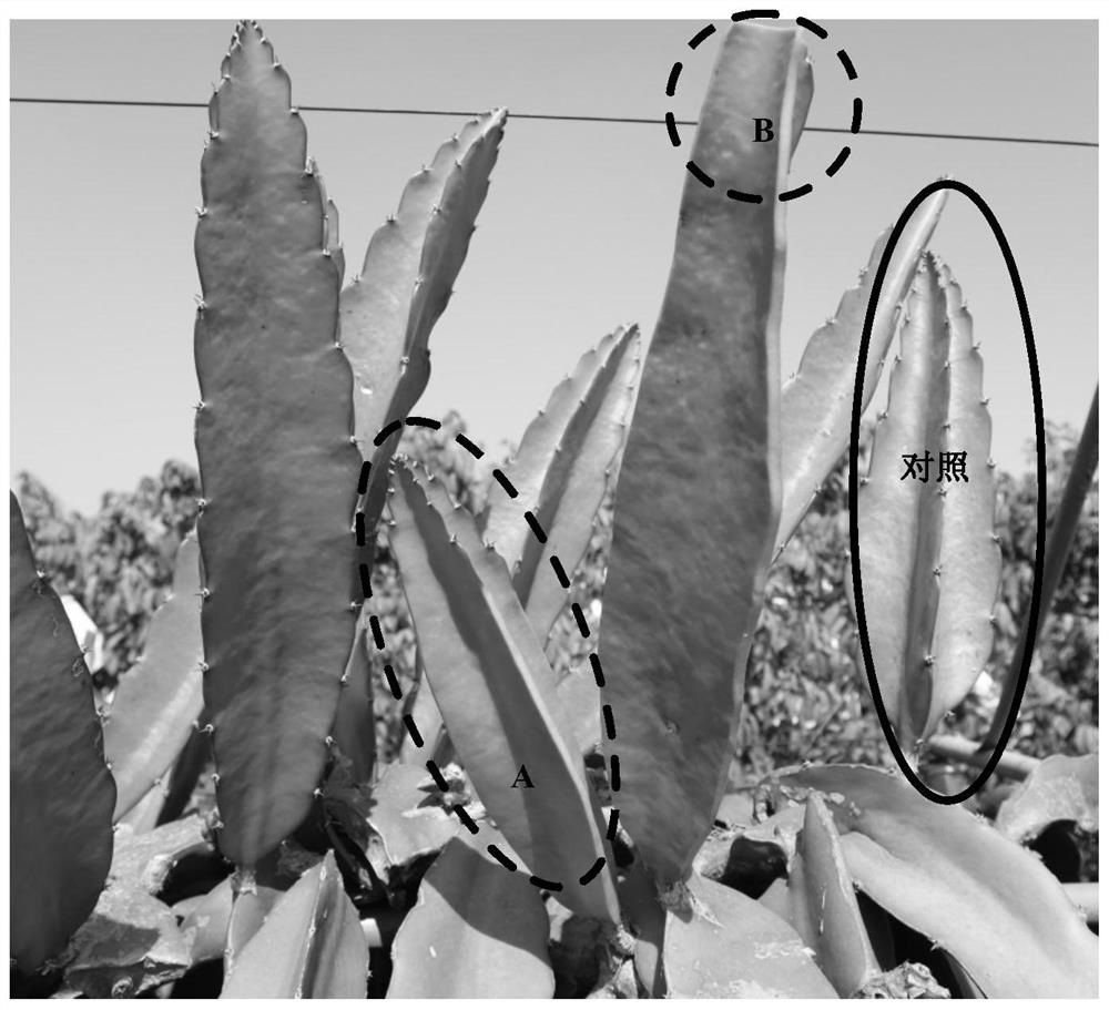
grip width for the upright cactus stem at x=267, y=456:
6.8 cm
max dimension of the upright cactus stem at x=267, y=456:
36.0 cm
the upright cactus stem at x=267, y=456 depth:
78.7 cm
